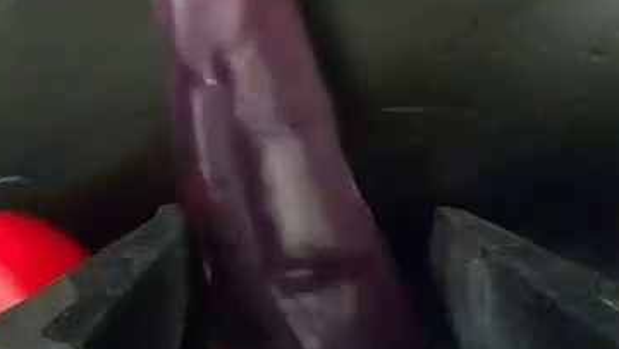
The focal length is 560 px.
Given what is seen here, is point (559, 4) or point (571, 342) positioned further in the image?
point (559, 4)

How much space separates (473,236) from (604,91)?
0.033m

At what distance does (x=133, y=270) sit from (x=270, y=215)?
1.05 inches

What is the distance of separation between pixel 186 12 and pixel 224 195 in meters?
0.032

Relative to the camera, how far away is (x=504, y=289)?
0.082 meters

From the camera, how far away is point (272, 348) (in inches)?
3.94

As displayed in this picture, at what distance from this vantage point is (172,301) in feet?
0.294

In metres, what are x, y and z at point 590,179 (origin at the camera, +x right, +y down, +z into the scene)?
(0.048, 0.001, 0.101)

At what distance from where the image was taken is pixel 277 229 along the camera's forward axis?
95 millimetres

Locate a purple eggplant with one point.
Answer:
(267,162)

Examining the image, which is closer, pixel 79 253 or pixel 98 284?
pixel 98 284

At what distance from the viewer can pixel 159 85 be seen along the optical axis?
11.8 centimetres

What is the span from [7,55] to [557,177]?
0.402 ft

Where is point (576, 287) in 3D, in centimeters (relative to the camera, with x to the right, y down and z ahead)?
(3.4, 1.4, 7.5)

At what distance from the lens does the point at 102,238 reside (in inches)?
5.33

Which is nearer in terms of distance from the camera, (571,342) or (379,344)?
(571,342)

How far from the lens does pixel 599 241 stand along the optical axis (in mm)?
104

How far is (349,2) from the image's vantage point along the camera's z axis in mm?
102
